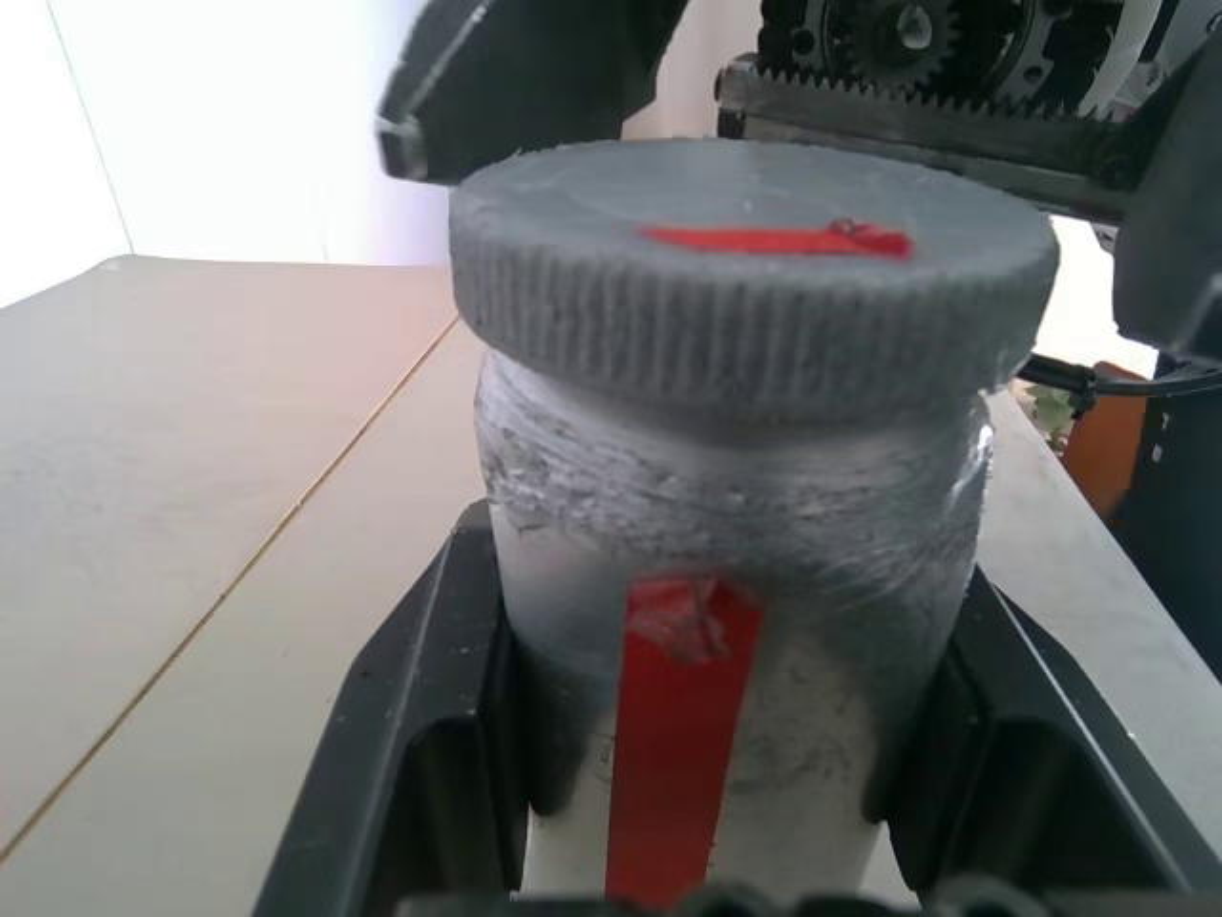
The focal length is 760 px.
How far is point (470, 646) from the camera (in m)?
0.063
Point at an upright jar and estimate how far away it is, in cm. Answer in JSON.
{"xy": [736, 631], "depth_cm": 5.5}
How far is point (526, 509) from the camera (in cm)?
5.9
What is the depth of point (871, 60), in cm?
10.2
